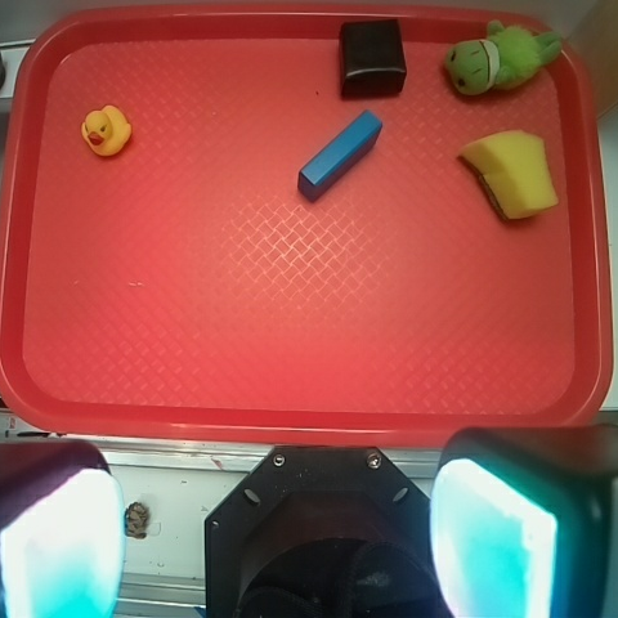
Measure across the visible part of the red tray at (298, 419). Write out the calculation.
Real size ≈ 41.3 cm
Opposite edges: (0, 213), (605, 234)
Apparent size = √((605 - 0)² + (234 - 213)²) = 605 px
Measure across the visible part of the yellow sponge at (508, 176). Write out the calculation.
Real size ≈ 5.6 cm
Opposite edges: (497, 132), (519, 219)
Apparent size = √((519 - 497)² + (219 - 132)²) = 90 px
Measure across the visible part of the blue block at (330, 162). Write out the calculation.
Real size ≈ 6.7 cm
Opposite edges: (300, 191), (379, 118)
Apparent size = √((379 - 300)² + (191 - 118)²) = 108 px
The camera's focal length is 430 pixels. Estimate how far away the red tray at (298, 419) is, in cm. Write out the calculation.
Distance = focal length · real size / apparent size = 430 · 41.3 / 605 = 29.4 cm
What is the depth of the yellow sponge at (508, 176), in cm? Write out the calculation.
Distance = focal length · real size / apparent size = 430 · 5.6 / 90 = 26.8 cm
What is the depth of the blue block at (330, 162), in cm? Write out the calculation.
Distance = focal length · real size / apparent size = 430 · 6.7 / 108 = 26.7 cm
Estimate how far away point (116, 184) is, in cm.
29.8
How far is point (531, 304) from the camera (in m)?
0.277
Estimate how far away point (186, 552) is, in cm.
28.1
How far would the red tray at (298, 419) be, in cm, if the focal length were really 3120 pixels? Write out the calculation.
Distance = focal length · real size / apparent size = 3120 · 41.3 / 605 = 213.0 cm
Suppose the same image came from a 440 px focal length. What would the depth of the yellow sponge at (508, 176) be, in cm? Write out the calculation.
Distance = focal length · real size / apparent size = 440 · 5.6 / 90 = 27.4 cm
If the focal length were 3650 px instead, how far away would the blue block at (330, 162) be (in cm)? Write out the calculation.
Distance = focal length · real size / apparent size = 3650 · 6.7 / 108 = 226.4 cm
